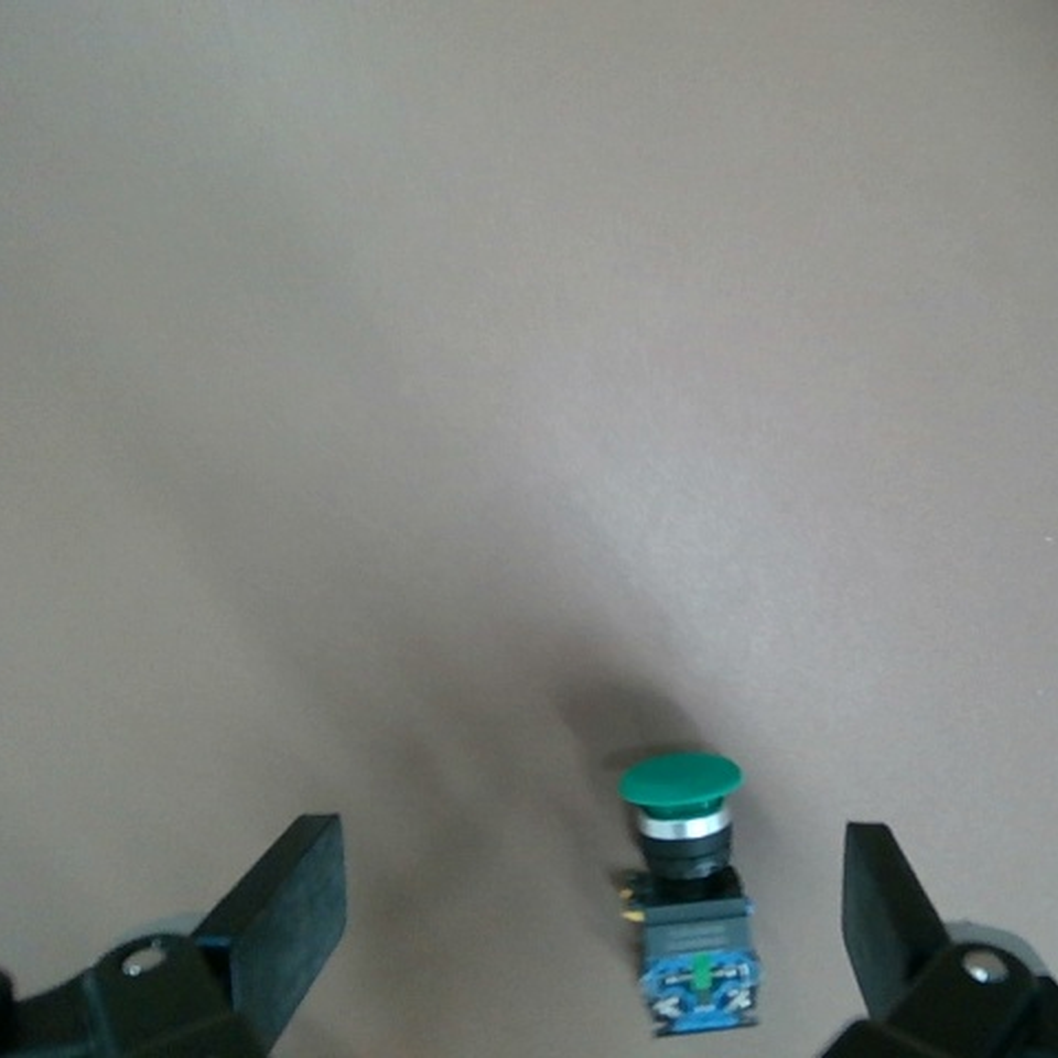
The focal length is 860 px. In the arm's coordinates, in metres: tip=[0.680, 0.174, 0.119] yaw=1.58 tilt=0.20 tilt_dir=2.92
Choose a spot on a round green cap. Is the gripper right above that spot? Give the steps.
Round green cap: at (679, 783)
Spot straight below the gripper: (606, 740)
Error right in the image ≈ 0.022 m
Error up in the image ≈ -0.009 m
Image right, in the arm's axes = (cos(yaw), sin(yaw)) = (cos(1.58), sin(1.58)) = (-0.009, 1.000)
Image up, in the arm's axes = (-sin(yaw), cos(yaw)) = (-1.000, -0.009)
Move = error right × image right + error up × image up = 0.022 × (-0.009, 1.000) + (-0.009) × (-1.000, -0.009) = (0.009, 0.022) m
Target = tip + move = (0.680, 0.174) + (0.009, 0.022) = (0.689, 0.196) m
Length of the move = √(0.009² + 0.022²) = 0.024 m
Lined up (within 0.02 m)? 0.024 ≥ 0.02, so no
